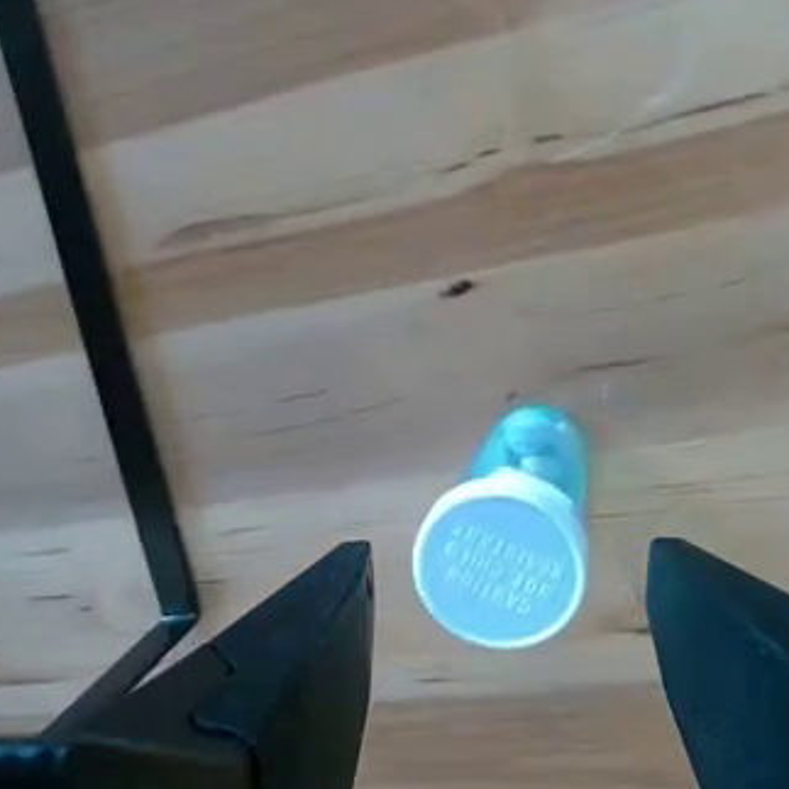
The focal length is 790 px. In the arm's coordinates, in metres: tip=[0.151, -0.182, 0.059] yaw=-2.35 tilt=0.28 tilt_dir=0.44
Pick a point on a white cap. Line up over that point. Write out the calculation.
White cap: pixel (499, 558)
Spot straight below the gripper: (533, 550)
Offset right in the image ≈ -0.005 m
Offset up in the image ≈ -0.002 m
Image right, in the arm's axes = (cos(yaw), sin(yaw)) = (cos(-2.35), sin(-2.35)) = (-0.703, -0.711)
Image up, in the arm's axes = (-sin(yaw), cos(yaw)) = (0.711, -0.703)
Move = offset right · image right + offset up · image up = -0.005 · (-0.703, -0.711) + (-0.002) · (0.711, -0.703) = (0.002, 0.005) m
New position = tip + move = (0.151, -0.182) + (0.002, 0.005) = (0.153, -0.177) m
Length of the move = √(0.002² + 0.005²) = 0.005 m
Lined up already (within 0.02 m)? 0.005 < 0.02, so yes
